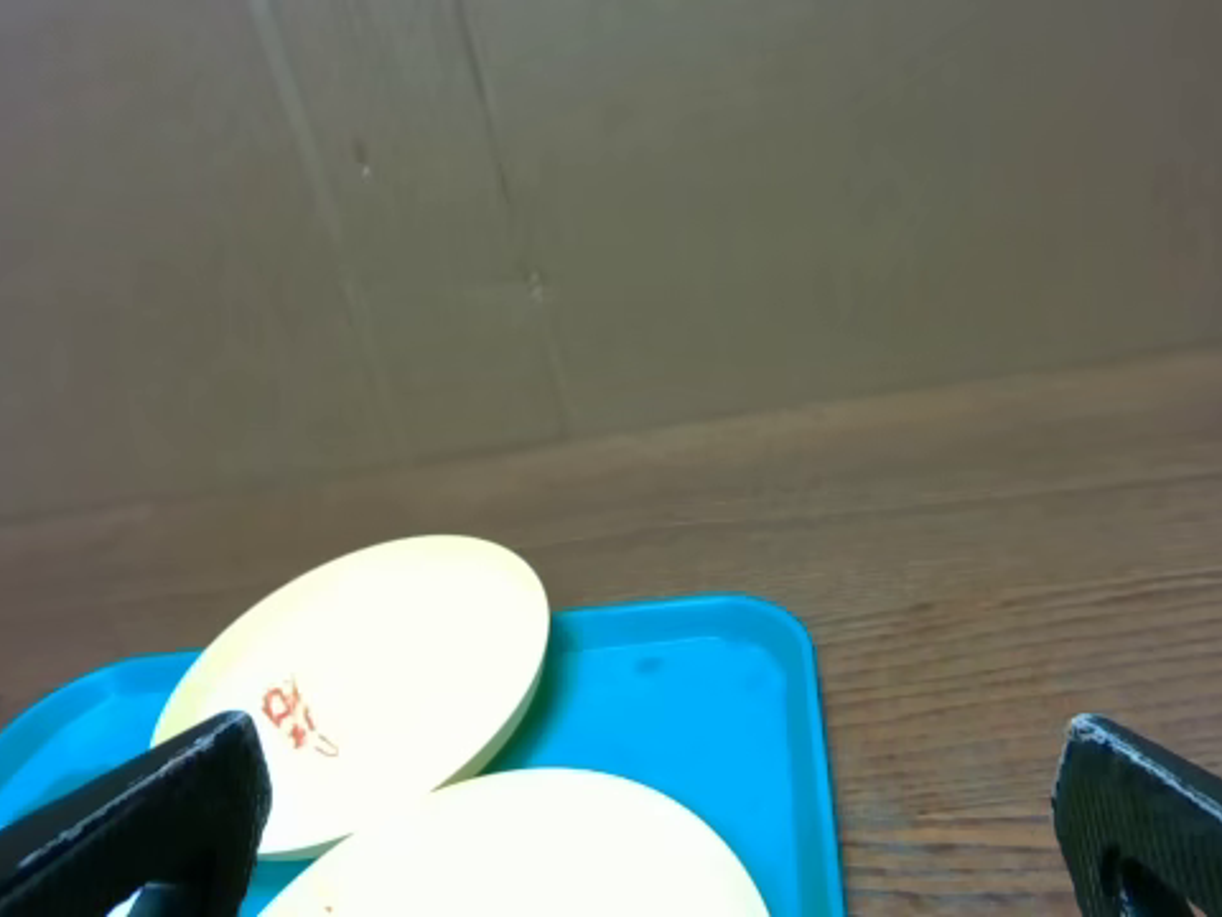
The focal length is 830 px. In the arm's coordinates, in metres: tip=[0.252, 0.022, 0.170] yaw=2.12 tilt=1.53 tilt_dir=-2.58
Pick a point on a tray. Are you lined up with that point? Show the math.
Tray: pixel (691, 689)
Where the gripper would land, going straight down: below the picture
Offset right in the picture: about -0.024 m
Offset up in the picture: about 0.213 m
Picture right, in the arm's axes = (cos(yaw), sin(yaw)) = (cos(2.12), sin(2.12)) = (-0.522, 0.853)
Picture up, in the arm's axes = (-sin(yaw), cos(yaw)) = (-0.853, -0.522)
Move = offset right * picture right + offset up * picture up = -0.024 * (-0.522, 0.853) + 0.213 * (-0.853, -0.522) = (-0.169, -0.132) m
New position = tip + move = (0.252, 0.022) + (-0.169, -0.132) = (0.083, -0.110) m
Distance to move = sqrt((-0.169)^2 + (-0.132)^2) = 0.214 m
Lined up (within 0.02 m)? 0.214 >= 0.02, so no
